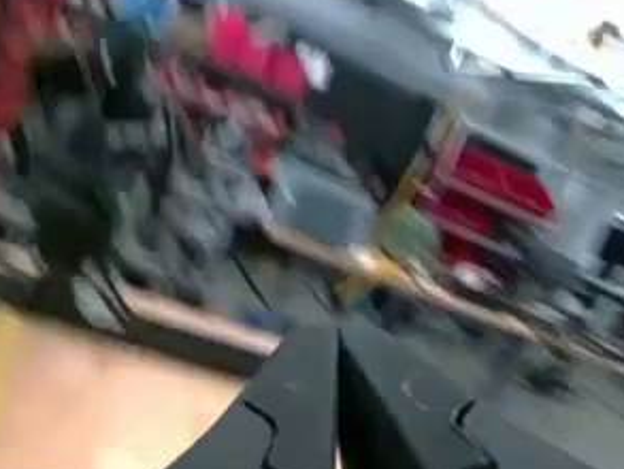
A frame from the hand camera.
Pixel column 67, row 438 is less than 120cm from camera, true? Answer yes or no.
Yes
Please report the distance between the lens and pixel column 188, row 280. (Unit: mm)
2175mm
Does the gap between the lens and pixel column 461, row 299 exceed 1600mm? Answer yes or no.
Yes
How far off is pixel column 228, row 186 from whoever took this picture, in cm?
218.4cm
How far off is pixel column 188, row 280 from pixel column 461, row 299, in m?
0.951m
